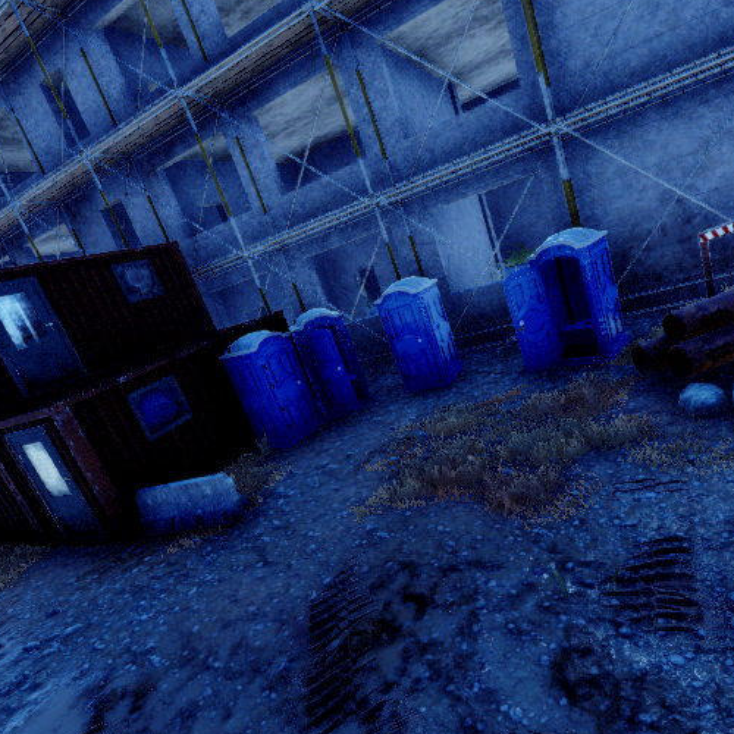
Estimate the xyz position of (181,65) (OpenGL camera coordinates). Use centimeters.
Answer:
(-656, 1079, -1771)

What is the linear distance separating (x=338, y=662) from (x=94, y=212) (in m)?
17.7

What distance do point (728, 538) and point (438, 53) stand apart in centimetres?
1555

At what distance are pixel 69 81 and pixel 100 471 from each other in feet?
45.3

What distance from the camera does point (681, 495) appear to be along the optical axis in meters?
4.45

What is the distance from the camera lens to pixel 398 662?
3.87m

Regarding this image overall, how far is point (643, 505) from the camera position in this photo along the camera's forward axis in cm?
451

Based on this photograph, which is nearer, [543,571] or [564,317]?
[543,571]

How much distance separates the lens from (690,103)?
9021 millimetres

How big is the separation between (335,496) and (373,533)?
4.75 feet

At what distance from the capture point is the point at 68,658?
18.8 feet

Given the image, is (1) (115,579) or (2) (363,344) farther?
(2) (363,344)

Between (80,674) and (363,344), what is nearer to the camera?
(80,674)

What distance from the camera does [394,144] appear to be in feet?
38.9

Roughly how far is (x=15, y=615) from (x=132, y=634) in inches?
115

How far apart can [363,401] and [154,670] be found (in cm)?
690

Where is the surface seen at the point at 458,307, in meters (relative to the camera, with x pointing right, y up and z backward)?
(2.53, 1.59, -12.59)

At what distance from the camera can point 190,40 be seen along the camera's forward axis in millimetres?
13301

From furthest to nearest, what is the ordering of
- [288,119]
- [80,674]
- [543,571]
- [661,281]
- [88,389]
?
[288,119] → [661,281] → [88,389] → [80,674] → [543,571]

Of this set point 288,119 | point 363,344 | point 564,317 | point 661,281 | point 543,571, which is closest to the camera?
point 543,571

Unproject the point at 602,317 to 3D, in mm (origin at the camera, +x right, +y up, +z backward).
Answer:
(4257, 876, -8147)

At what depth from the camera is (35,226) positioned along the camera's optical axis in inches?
734

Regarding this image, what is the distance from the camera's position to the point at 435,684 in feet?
11.7
